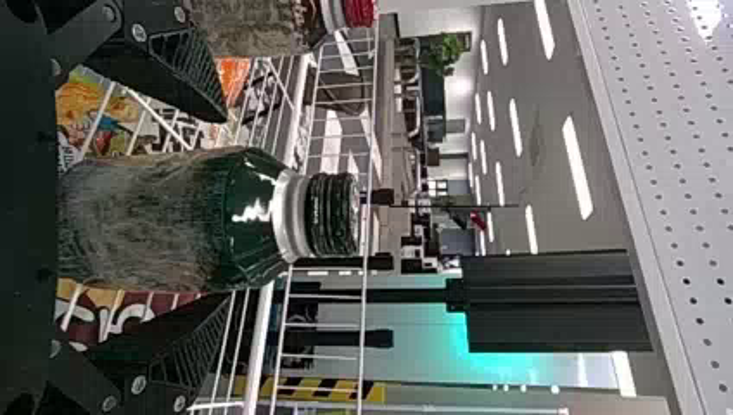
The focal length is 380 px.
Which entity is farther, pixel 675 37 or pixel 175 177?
pixel 675 37

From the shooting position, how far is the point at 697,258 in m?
0.319

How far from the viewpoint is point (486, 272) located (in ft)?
4.090

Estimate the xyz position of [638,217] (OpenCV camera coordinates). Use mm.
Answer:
(249, 9, 344)

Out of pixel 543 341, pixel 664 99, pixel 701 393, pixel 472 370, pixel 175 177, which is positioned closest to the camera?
pixel 175 177

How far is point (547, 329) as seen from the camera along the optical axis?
120.1cm

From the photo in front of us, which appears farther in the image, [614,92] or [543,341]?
[543,341]

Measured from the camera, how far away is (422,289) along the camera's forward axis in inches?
48.47

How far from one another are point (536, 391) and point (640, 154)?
1647mm

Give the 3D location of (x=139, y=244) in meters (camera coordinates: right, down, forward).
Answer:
(-0.093, 0.015, 0.150)

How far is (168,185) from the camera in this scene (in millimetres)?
149

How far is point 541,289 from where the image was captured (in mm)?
1205

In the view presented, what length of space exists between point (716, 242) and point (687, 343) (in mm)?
97

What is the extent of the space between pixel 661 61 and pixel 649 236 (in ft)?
0.734

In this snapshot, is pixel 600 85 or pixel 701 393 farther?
pixel 600 85

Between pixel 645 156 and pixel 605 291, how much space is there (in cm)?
103.0

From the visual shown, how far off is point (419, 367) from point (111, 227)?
185.4 cm

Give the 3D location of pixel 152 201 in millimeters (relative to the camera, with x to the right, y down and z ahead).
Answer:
(-86, -2, 148)

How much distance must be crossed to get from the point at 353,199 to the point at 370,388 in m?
1.786

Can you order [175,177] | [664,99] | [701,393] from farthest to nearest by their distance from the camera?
1. [664,99]
2. [701,393]
3. [175,177]

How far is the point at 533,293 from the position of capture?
3.947 feet

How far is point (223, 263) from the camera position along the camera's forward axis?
14.6 cm

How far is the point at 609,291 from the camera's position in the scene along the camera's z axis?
1212 millimetres
